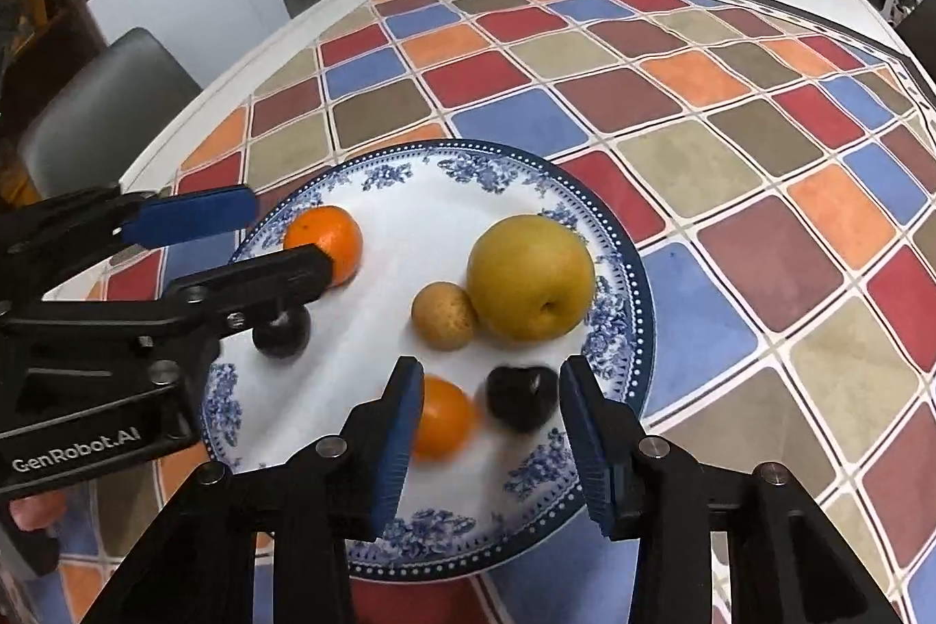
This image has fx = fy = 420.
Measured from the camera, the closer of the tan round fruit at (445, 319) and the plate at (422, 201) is the tan round fruit.
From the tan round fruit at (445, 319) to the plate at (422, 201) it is 83 millimeters.
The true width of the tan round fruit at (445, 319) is 25 millimeters.
